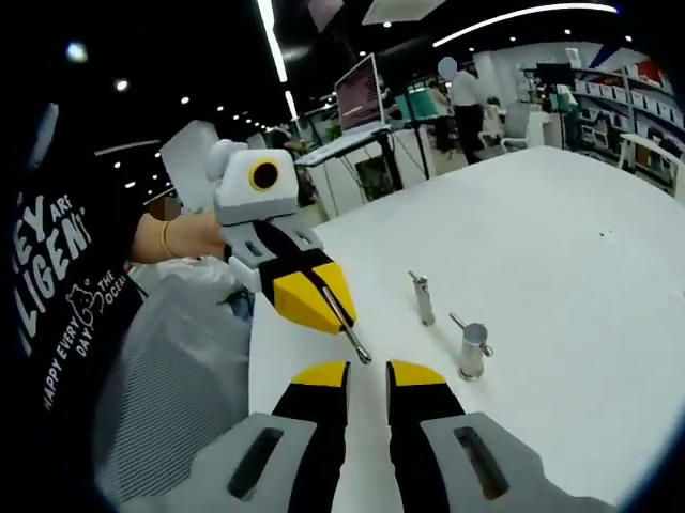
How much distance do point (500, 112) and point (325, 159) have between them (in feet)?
11.939

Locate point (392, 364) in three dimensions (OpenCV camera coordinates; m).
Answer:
(0.017, 0.050, 0.099)

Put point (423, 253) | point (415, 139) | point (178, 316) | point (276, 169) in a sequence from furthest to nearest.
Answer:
point (415, 139), point (423, 253), point (178, 316), point (276, 169)

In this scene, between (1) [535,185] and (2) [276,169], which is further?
(1) [535,185]

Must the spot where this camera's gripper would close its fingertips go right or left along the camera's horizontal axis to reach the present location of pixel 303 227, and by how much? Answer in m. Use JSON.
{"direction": "left", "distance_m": 0.051}

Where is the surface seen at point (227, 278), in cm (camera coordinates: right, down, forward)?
(-49.2, 6.7, 75.8)

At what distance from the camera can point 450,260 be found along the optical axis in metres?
0.308

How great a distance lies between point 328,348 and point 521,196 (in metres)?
0.478

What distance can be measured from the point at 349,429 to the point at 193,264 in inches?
30.61

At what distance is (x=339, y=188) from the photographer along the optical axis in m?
1.905

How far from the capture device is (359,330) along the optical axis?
263mm

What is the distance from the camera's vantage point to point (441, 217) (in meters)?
0.412

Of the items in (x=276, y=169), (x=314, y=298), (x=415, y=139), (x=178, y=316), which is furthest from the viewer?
(x=415, y=139)

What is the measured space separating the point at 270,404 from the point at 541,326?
0.309 metres

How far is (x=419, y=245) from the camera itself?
1.194 ft

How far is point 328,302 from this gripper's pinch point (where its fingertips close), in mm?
43

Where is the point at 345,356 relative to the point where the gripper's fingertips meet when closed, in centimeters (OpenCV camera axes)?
(-1.7, 4.6, 11.3)

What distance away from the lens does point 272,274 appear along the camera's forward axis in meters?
0.139

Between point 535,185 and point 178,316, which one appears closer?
point 178,316

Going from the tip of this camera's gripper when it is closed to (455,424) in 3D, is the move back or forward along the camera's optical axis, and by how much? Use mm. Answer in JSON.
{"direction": "back", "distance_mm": 80}

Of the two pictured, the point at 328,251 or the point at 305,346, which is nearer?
the point at 305,346

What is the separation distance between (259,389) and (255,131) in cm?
562.2

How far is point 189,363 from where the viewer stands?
0.206 meters

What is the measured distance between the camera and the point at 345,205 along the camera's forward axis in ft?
6.510

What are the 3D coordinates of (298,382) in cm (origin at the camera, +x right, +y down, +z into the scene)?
(-2.6, 5.3, 8.6)

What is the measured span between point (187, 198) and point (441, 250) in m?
4.426

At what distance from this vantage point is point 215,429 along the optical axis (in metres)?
0.171
